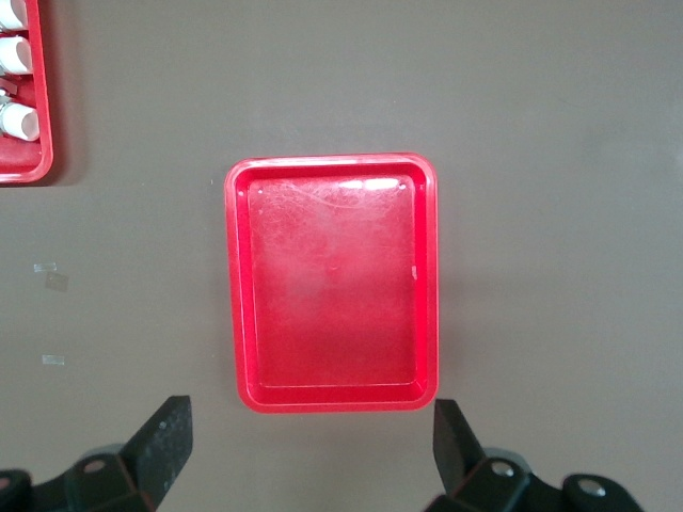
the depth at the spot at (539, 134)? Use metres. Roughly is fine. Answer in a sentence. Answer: The distance between the lens and the spot at (539, 134) is 0.53 m.
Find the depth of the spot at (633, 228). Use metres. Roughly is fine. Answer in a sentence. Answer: In this image, the depth of the spot at (633, 228) is roughly 0.54 m.
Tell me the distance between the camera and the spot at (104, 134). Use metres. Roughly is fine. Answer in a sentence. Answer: In camera coordinates, the spot at (104, 134) has a depth of 0.54 m.
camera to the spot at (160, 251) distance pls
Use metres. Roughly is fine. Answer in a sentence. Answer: Relative to the camera, the spot at (160, 251) sits at a depth of 0.56 m.
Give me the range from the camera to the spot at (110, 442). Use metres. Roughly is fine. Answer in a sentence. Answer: The scene depth at the spot at (110, 442) is 0.59 m.
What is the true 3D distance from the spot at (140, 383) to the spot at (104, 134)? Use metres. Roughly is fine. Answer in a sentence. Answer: A string stretched from the spot at (140, 383) to the spot at (104, 134) would measure 0.34 m.
